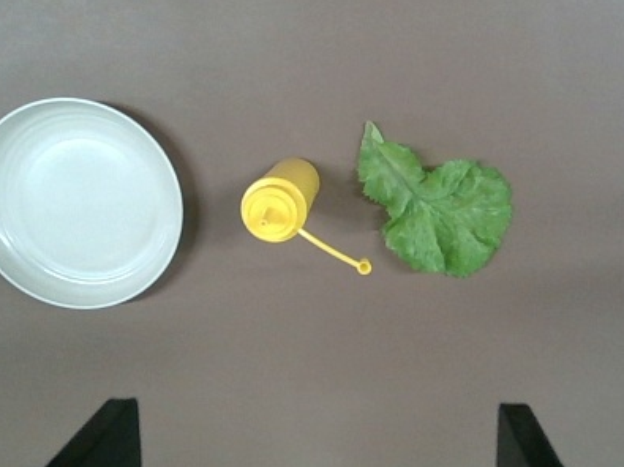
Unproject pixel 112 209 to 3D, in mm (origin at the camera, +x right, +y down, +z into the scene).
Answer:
(-187, -24, 594)

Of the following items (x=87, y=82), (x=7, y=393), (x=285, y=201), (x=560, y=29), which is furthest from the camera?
(x=7, y=393)

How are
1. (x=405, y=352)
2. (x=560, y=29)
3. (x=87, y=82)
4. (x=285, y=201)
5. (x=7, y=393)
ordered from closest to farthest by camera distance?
(x=285, y=201)
(x=560, y=29)
(x=87, y=82)
(x=405, y=352)
(x=7, y=393)

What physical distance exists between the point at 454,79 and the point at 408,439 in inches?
14.40

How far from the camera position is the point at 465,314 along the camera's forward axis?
23.49 inches

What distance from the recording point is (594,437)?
0.62m

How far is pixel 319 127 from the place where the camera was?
563 mm

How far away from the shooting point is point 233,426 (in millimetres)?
649

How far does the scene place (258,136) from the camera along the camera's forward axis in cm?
57.0

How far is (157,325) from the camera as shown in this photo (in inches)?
24.66

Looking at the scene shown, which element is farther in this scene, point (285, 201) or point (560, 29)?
point (560, 29)

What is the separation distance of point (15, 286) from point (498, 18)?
0.53 metres

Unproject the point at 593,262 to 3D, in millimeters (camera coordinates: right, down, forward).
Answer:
(272, 28, 572)

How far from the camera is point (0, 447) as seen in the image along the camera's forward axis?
2.219 ft

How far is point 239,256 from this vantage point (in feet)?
1.97

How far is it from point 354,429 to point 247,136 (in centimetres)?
31.7

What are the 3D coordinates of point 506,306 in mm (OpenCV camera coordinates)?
(191, 72, 591)

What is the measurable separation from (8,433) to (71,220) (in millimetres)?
246

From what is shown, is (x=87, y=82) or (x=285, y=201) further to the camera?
(x=87, y=82)

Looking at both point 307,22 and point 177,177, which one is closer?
point 307,22

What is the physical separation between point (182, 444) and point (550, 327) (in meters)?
0.39

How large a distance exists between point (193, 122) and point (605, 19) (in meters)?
0.39

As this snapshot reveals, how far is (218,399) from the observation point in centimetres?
64.2
